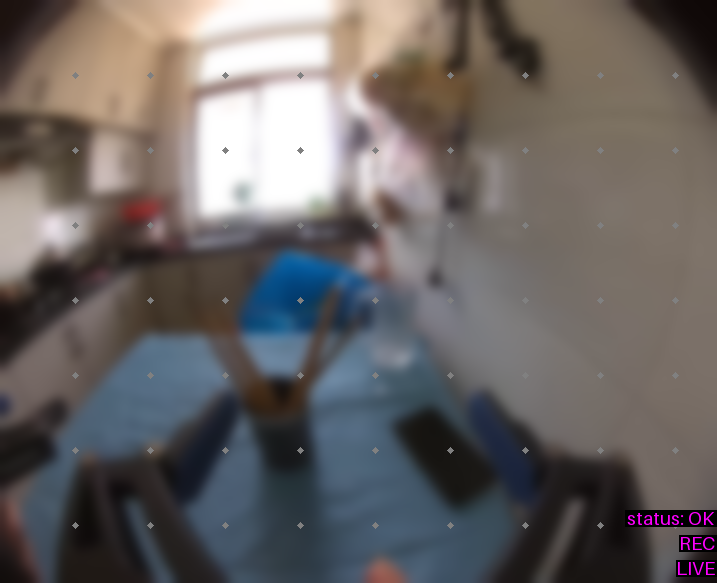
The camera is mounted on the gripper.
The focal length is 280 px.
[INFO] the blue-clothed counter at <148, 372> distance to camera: 45.3cm
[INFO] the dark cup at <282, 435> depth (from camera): 27.1cm
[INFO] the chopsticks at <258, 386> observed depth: 30.4cm
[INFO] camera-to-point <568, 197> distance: 25.9cm
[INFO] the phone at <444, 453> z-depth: 31.2cm
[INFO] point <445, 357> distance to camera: 71.5cm
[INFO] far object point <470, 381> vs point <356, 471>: Point <470, 381>
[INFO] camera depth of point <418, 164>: 62.2cm
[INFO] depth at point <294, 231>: 155.1cm
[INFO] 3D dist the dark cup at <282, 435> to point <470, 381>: 46.3cm
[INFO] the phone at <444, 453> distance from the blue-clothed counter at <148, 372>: 57.3cm
